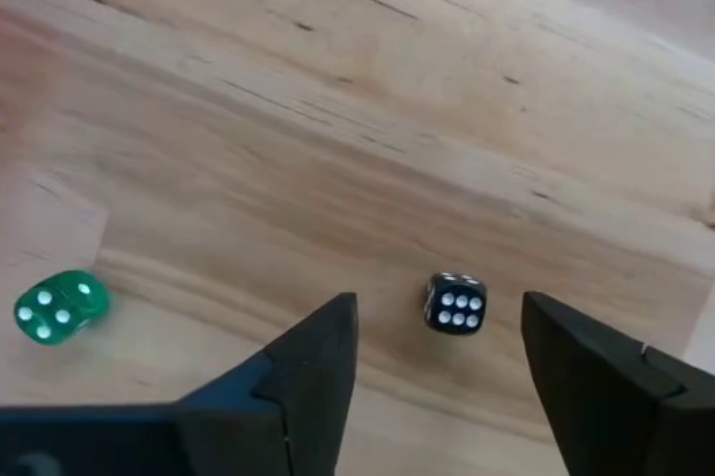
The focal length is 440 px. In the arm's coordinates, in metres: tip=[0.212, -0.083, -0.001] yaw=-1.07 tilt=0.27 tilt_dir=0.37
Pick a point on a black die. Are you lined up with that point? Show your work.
Black die: at (456, 303)
Going straight down, the gripper lands at: (445, 303)
Offset right in the picture ~ 0.004 m
Offset up in the picture ~ 0.000 m
Picture right, in the arm's axes = (cos(yaw), sin(yaw)) = (cos(-1.07), sin(-1.07)) = (0.480, -0.877)
Picture up, in the arm's axes = (-sin(yaw), cos(yaw)) = (0.877, 0.480)
Move = offset right * picture right + offset up * picture up = 0.004 * (0.480, -0.877) + 0.000 * (0.877, 0.480) = (0.002, -0.004) m
New position = tip + move = (0.212, -0.083) + (0.002, -0.004) = (0.214, -0.087) m
Length of the move = sqrt(0.002**2 + (-0.004)**2) = 0.004 m
Lined up (within 0.02 m)? 0.004 < 0.02, so yes
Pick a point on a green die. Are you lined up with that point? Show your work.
Green die: at (58, 308)
Going straight down, the gripper lands at: (445, 303)
Offset right in the picture ~ -0.093 m
Offset up in the picture ~ 0.001 m
Picture right, in the arm's axes = (cos(yaw), sin(yaw)) = (cos(-1.07), sin(-1.07)) = (0.480, -0.877)
Picture up, in the arm's axes = (-sin(yaw), cos(yaw)) = (0.877, 0.480)
Move = offset right * picture right + offset up * picture up = -0.093 * (0.480, -0.877) + 0.001 * (0.877, 0.480) = (-0.044, 0.082) m
New position = tip + move = (0.212, -0.083) + (-0.044, 0.082) = (0.168, -0.001) m
Length of the move = sqrt((-0.044)**2 + 0.082**2) = 0.093 m
Lined up (within 0.02 m)? 0.093 >= 0.02, so no
